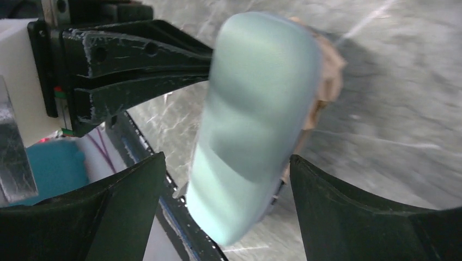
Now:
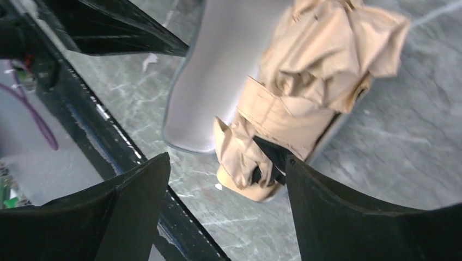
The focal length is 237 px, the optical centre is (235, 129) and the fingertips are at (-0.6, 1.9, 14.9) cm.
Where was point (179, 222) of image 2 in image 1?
[205, 247]
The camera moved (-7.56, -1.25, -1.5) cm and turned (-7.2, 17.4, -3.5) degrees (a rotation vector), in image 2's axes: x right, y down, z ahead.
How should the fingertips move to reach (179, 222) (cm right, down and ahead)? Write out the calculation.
Match in image 1: (205, 247)
Lens distortion: small
Without the rotation = (205, 247) rotated by (7.2, -17.4, 3.5) degrees = (123, 216)
Parallax in x = 123 - 179 = -56 px
Pixels from centre = 123 - 235 = -112 px
Depth = (focal length * move right - pixels from centre * move ahead) / parallax = (237 * (-7.56) - (-112) * (-1.5)) / (-56) = (-1791.72 - 168) / (-56) = -1959.72 / (-56) = 35.0 cm
Right of the camera = (x - centre x) * depth / focal length = (179 - 235) * 35.0 / 237 = -8.3 cm
Down from the camera = (y - centre y) * depth / focal length = (222 - 129) * 35.0 / 237 = 13.7 cm
Offset = (right, down, depth) - fingertips = (-8.3, 13.7, 35.0) - (-0.6, 1.9, 14.9) = (-7.7, 11.8, 20.1) cm
Is that point where the fingertips would close? no
